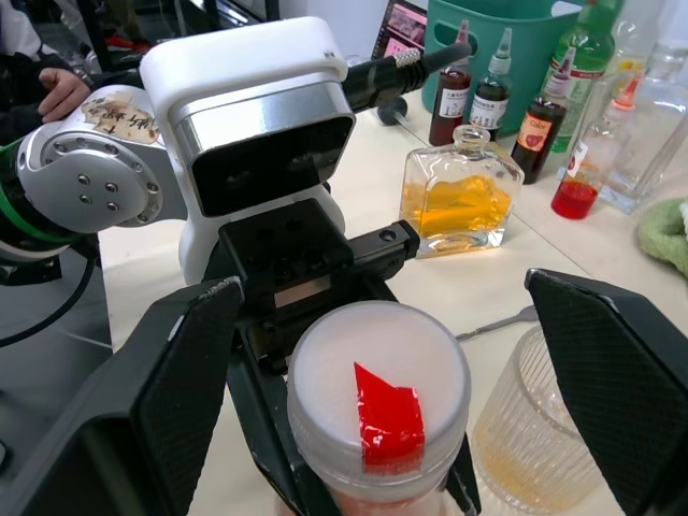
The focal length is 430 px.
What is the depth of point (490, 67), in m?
0.463
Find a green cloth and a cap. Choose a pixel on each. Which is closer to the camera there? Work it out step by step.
Green cloth: pixel (662, 239), depth: about 37.5 cm
Cap: pixel (385, 346), depth: about 9.3 cm
Compare the depths: 9.3 < 37.5
Closer: cap
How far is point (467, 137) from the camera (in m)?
0.352
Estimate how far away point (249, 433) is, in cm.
11.5
